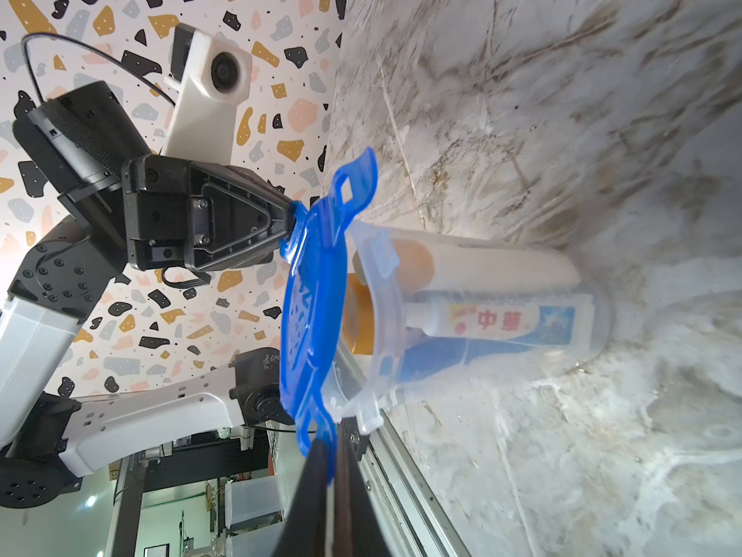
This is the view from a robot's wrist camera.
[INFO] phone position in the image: not in this picture
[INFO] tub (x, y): <591, 337>
